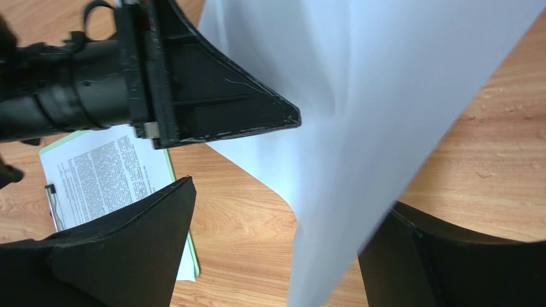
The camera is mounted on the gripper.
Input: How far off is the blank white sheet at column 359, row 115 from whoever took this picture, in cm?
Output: 20.4 centimeters
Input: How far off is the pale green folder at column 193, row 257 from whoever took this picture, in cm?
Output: 31.1 centimeters
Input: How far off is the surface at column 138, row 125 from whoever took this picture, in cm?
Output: 15.8 centimeters
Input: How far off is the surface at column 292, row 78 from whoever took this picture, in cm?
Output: 22.6 centimeters
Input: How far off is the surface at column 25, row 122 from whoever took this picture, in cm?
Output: 17.0 centimeters
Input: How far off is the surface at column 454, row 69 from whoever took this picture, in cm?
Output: 17.1 centimeters
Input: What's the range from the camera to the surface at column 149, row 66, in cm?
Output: 15.3 centimeters
